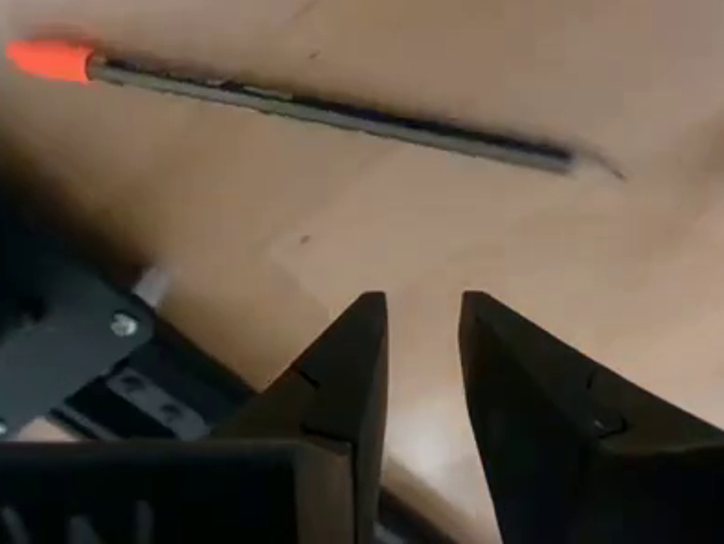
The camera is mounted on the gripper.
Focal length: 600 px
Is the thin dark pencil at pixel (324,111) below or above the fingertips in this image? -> Above.
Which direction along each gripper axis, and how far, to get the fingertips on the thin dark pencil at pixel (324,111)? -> Left 22 millimetres, then up 24 millimetres, then forward 85 millimetres.
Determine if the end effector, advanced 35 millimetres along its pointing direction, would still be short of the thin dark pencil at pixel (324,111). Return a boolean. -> True
